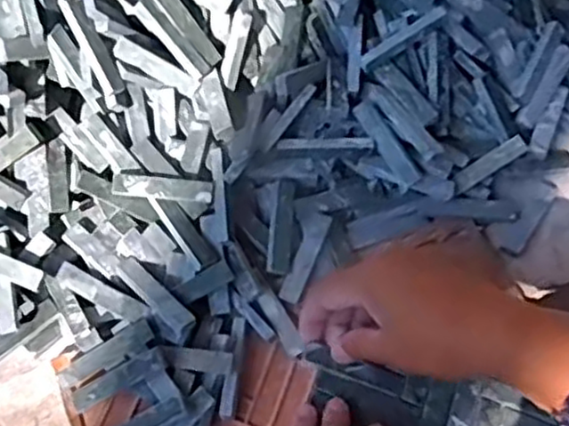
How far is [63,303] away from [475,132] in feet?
1.00

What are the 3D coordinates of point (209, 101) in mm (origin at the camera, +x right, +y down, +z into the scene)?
(-51, -72, 458)

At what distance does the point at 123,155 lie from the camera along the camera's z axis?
44.8 cm

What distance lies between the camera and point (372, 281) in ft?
1.29

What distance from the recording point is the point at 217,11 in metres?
0.47

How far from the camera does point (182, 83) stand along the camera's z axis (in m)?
0.46

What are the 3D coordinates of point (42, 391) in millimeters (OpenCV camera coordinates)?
(-153, 112, 424)

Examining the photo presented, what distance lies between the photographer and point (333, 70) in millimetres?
504

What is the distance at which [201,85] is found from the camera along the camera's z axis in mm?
470

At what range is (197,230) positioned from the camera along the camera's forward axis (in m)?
0.45

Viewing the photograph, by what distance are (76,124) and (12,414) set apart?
0.19m

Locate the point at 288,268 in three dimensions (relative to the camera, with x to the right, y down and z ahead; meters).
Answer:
(0.000, 0.036, 0.468)

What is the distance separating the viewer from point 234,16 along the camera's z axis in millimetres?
478

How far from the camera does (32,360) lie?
1.412 ft
